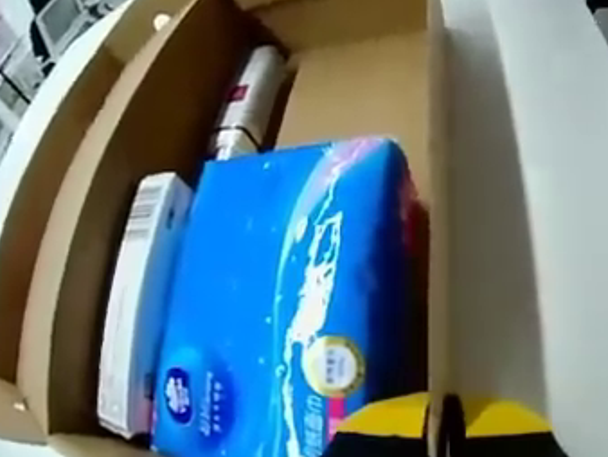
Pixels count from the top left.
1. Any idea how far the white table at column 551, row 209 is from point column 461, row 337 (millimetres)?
Close to 78 millimetres.
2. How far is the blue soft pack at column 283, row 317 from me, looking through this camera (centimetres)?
Close to 13.2 centimetres.
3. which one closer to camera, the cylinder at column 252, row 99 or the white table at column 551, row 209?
The closer one is the white table.
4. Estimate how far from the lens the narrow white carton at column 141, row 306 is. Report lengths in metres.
Estimated at 0.162 metres.
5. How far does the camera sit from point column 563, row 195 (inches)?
Maybe 6.1 inches.
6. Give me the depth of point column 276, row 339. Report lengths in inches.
That's 5.1 inches.
